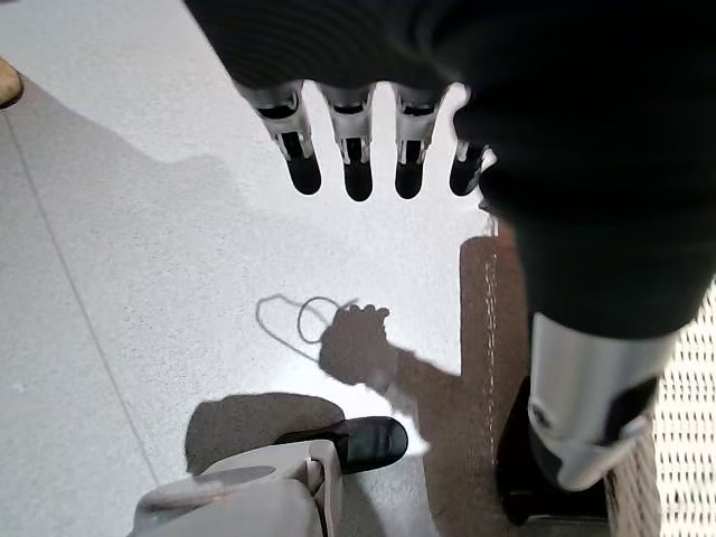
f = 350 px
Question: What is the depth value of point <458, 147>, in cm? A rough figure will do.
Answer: ~16cm

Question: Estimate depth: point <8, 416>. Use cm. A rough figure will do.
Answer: ~45cm

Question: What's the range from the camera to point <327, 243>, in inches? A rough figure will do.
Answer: ~23in

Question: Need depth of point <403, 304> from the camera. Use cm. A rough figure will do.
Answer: ~57cm

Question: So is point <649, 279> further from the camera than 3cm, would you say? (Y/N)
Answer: Y

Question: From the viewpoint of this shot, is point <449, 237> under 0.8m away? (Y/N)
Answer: Y

